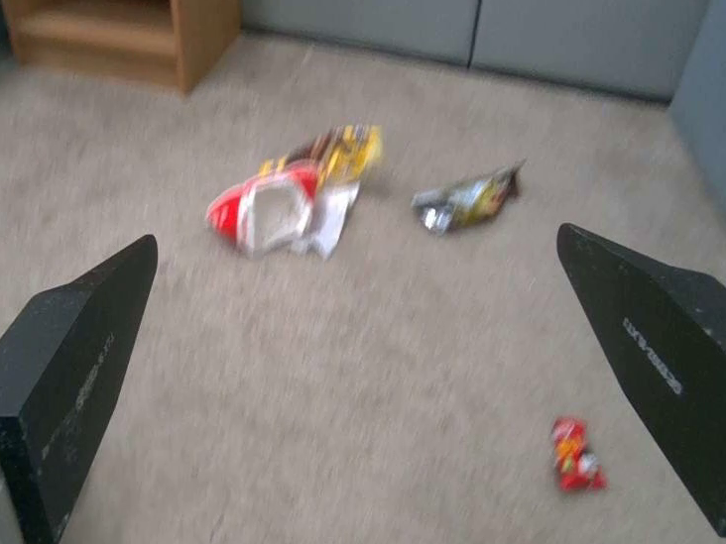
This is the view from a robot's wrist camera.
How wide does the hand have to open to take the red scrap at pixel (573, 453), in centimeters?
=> approx. 3.8 cm
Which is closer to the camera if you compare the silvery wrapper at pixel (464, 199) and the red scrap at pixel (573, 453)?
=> the red scrap
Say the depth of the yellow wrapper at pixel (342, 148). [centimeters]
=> approx. 69.5 cm
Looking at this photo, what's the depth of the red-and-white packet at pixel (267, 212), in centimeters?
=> approx. 62.9 cm
